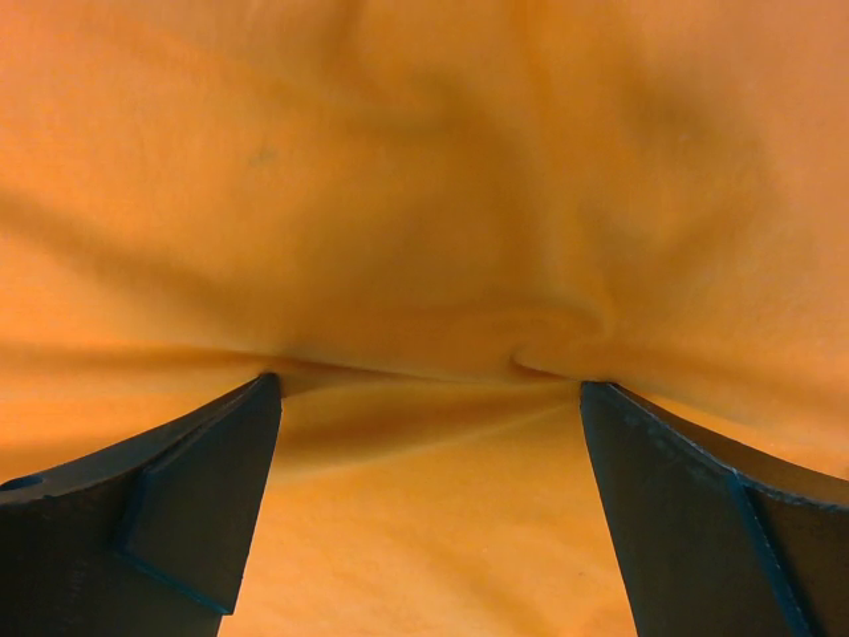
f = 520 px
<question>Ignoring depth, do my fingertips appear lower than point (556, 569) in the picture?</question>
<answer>no</answer>
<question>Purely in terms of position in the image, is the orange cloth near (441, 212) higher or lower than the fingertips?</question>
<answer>higher</answer>
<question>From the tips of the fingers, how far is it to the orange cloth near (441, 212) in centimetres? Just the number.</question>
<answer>5.2</answer>
